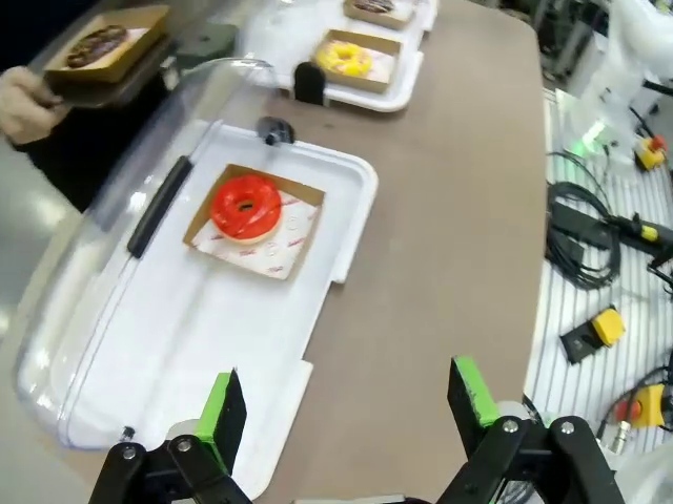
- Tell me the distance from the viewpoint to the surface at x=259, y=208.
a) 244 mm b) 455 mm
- b) 455 mm
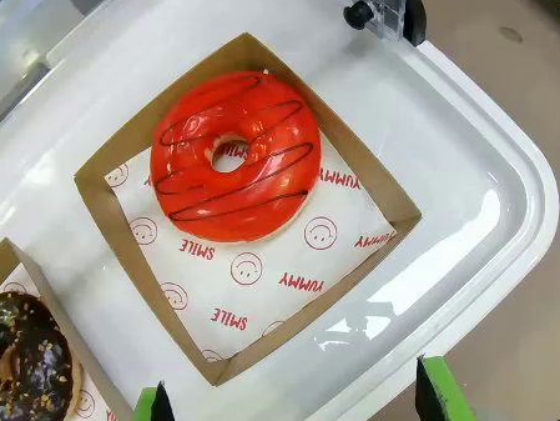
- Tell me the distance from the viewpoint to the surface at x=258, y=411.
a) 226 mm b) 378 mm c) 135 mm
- a) 226 mm
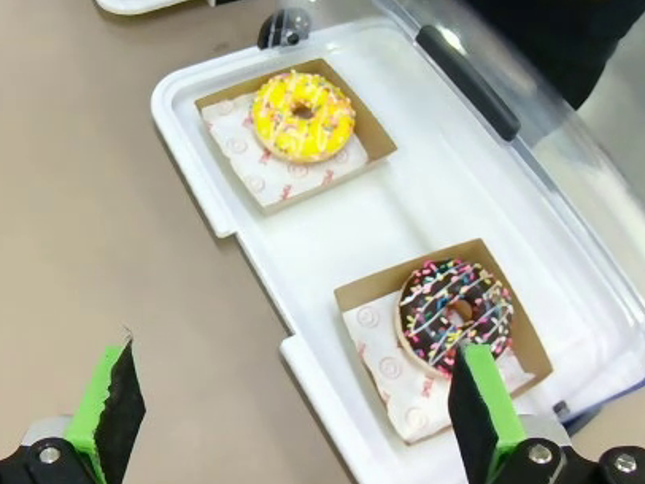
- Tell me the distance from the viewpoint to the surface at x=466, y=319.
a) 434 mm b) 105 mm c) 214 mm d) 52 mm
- a) 434 mm
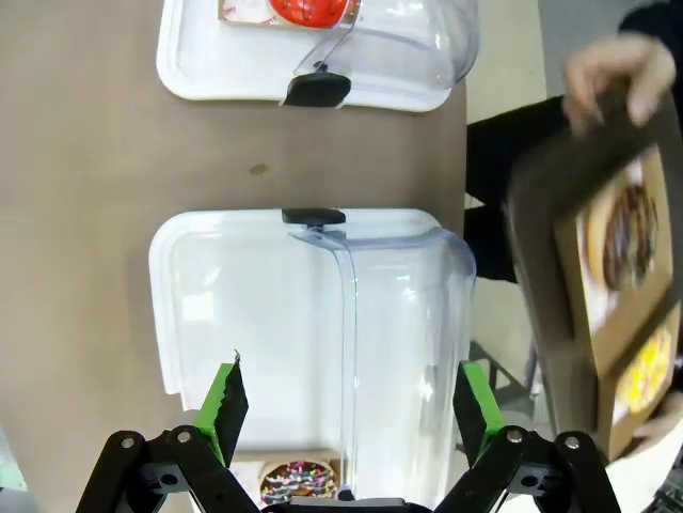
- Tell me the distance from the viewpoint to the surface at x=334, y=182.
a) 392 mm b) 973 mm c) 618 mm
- a) 392 mm
